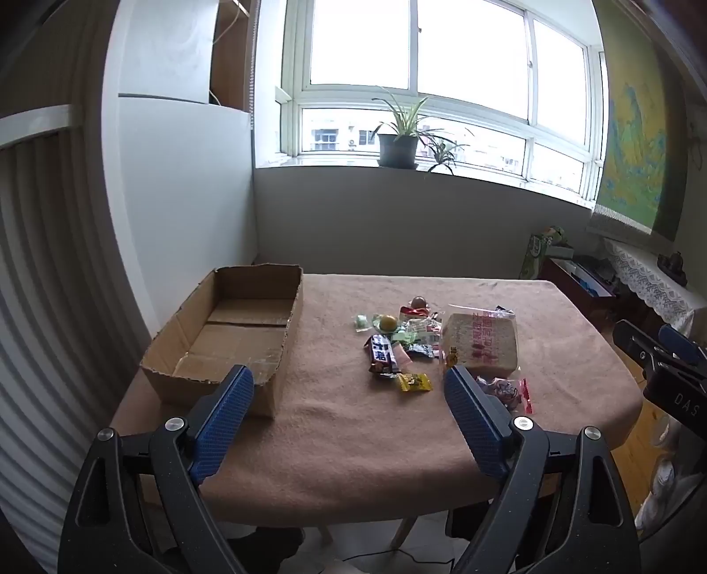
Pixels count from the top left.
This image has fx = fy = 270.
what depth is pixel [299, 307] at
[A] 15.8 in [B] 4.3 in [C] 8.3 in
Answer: [A] 15.8 in
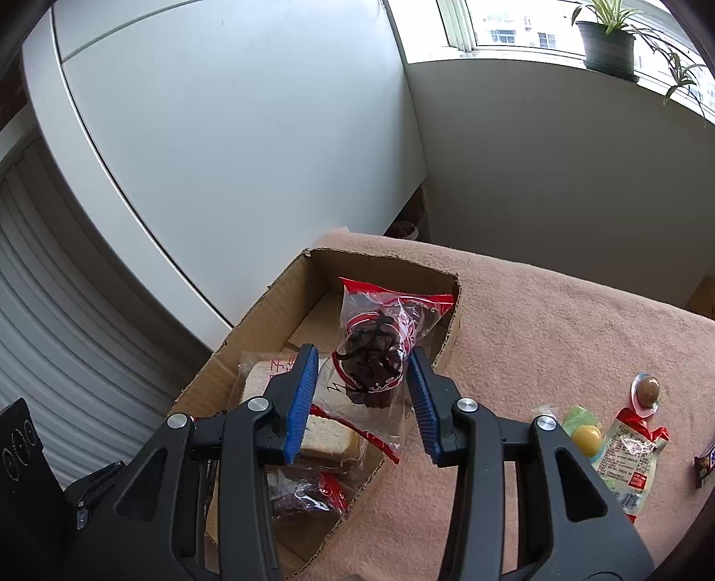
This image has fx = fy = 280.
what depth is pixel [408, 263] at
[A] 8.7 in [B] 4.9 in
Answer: [A] 8.7 in
